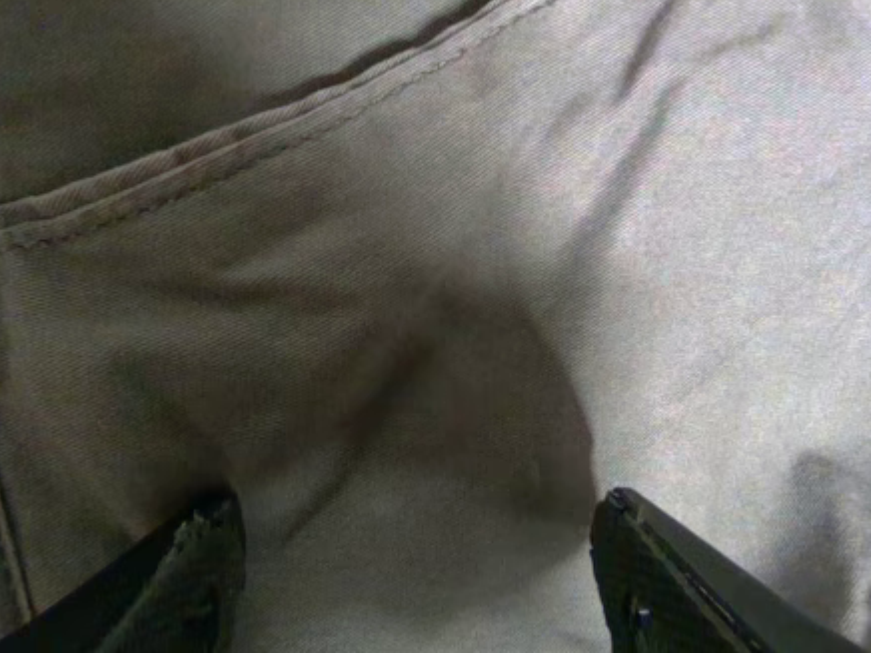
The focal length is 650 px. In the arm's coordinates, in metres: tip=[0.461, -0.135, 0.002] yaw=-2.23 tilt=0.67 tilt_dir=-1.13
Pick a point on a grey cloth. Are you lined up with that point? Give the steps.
Grey cloth: at (634, 246)
Spot straight below the gripper: (387, 507)
Error right in the picture: about 0.049 m
Error up in the picture: about 0.047 m
Picture right, in the arm's axes = (cos(yaw), sin(yaw)) = (cos(-2.23), sin(-2.23)) = (-0.612, -0.790)
Picture up, in the arm's axes = (-sin(yaw), cos(yaw)) = (0.790, -0.612)
Move = error right * picture right + error up * picture up = 0.049 * (-0.612, -0.790) + 0.047 * (0.790, -0.612) = (0.007, -0.067) m
New position = tip + move = (0.461, -0.135) + (0.007, -0.067) = (0.468, -0.202) m
Length of the move = sqrt(0.007^2 + (-0.067)^2) = 0.067 m
Lined up (within 0.02 m)? 0.067 >= 0.02, so no
